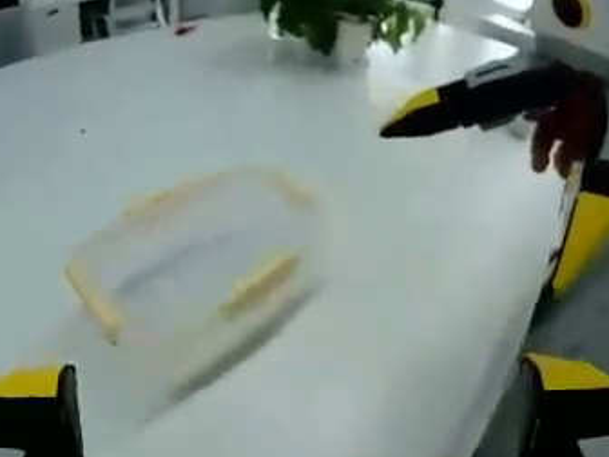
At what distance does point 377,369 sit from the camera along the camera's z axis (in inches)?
10.39

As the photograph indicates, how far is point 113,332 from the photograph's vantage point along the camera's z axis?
186 mm

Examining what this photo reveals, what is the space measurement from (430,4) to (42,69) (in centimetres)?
200.4

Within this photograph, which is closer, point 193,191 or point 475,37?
point 193,191

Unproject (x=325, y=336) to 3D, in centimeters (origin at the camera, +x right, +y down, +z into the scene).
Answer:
(1.6, 8.2, 28.3)

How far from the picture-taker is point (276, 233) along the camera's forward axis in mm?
366

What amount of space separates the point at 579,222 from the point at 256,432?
0.213 meters

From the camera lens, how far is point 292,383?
0.249m

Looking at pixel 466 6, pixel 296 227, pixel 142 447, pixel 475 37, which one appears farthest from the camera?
pixel 466 6

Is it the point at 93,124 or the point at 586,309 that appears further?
the point at 93,124

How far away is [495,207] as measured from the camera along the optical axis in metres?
0.437

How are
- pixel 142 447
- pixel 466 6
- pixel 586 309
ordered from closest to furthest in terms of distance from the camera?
1. pixel 142 447
2. pixel 586 309
3. pixel 466 6

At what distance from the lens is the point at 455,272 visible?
0.345m

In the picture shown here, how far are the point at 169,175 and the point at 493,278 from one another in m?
0.365

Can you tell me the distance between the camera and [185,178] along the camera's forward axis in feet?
1.369

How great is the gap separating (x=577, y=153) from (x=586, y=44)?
7.8 cm

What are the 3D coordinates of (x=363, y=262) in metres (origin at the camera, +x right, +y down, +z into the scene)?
(0.053, 0.031, 0.347)

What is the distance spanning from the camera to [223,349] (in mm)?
264

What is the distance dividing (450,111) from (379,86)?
55.0 cm

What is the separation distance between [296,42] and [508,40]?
306.9cm

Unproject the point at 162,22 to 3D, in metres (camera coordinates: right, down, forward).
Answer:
(-1.157, -1.633, 2.629)

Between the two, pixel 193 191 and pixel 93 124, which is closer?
pixel 193 191

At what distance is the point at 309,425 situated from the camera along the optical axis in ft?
0.743
